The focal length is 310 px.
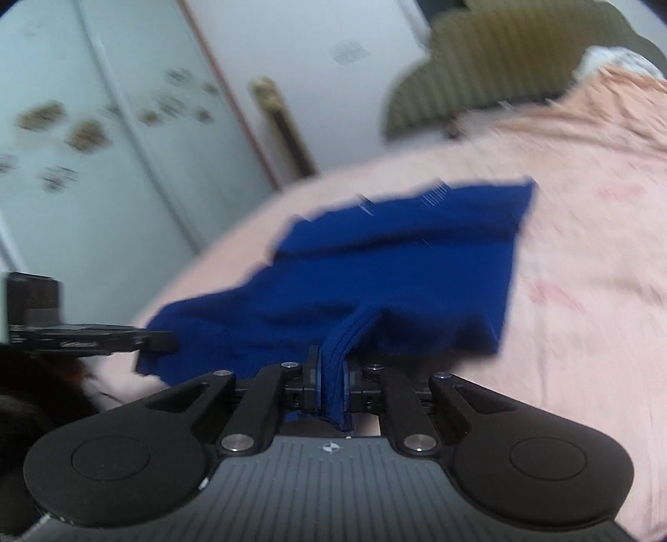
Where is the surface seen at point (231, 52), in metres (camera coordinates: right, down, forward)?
(-0.603, -1.389, 1.451)

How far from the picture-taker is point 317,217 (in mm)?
637

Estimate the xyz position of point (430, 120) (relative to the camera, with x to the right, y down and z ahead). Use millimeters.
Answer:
(543, -865, 1463)

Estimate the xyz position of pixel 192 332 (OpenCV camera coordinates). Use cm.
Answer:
(-13.4, 5.1, 28.0)

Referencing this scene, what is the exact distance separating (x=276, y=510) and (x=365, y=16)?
187.5 centimetres

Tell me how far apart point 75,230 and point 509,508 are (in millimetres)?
1231

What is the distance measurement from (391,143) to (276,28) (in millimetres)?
978

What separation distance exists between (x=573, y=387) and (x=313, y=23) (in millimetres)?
1891

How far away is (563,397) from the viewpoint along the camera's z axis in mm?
161

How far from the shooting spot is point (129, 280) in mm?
1009

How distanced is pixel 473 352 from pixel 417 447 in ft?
0.665

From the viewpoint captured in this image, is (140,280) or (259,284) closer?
(259,284)

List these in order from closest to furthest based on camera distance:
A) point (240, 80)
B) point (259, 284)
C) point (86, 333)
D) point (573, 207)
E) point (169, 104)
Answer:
1. point (86, 333)
2. point (573, 207)
3. point (259, 284)
4. point (169, 104)
5. point (240, 80)

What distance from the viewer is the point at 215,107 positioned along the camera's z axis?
1505 mm

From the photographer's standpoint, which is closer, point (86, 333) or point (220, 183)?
point (86, 333)

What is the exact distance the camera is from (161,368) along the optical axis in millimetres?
261

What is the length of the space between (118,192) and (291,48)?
3.996 ft

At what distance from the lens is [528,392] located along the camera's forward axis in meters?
0.180

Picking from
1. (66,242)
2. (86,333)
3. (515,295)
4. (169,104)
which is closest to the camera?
(86,333)

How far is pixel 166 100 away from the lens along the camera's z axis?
118.7 centimetres

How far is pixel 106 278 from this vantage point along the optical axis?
3.025 ft

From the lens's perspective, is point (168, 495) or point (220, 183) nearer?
point (168, 495)

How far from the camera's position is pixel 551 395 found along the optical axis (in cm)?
16.8
